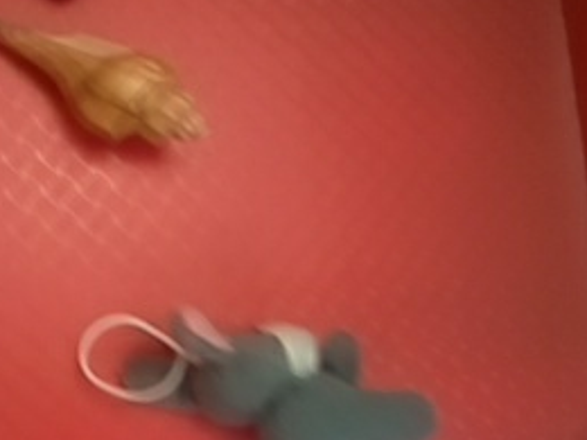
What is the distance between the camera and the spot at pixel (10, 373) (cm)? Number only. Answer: 21.9
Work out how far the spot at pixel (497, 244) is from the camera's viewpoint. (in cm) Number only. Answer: 29.5
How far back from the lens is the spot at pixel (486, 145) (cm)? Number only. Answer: 29.8
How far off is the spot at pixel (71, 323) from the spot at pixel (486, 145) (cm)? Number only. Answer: 16.6
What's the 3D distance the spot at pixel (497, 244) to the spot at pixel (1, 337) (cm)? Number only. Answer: 18.1
